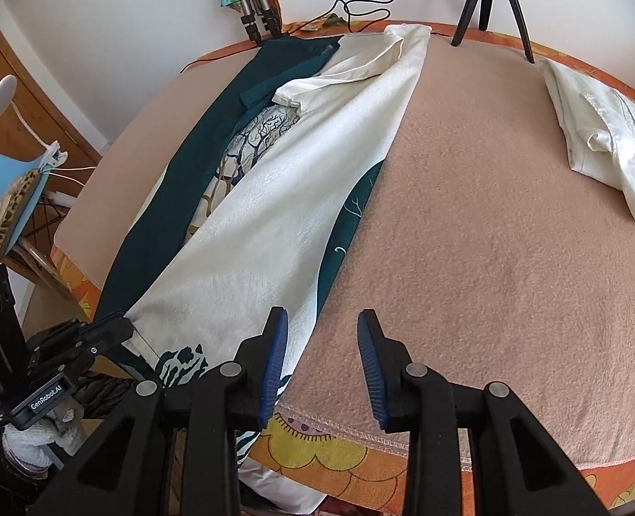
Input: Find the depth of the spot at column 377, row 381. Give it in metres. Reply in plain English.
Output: The estimated depth of the spot at column 377, row 381 from the camera is 0.081 m.
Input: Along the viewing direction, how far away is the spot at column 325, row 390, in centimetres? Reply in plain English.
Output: The spot at column 325, row 390 is at a depth of 15.6 cm.
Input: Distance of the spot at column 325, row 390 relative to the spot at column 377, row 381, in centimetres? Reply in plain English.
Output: The direct distance between the spot at column 377, row 381 and the spot at column 325, row 390 works out to 8.7 cm.
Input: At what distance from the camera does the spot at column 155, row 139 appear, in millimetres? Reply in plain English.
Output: The camera sees the spot at column 155, row 139 at a depth of 378 mm.
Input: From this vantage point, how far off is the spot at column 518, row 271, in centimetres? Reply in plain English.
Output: The camera sees the spot at column 518, row 271 at a depth of 15.3 cm.
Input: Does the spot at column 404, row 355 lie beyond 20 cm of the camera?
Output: No.
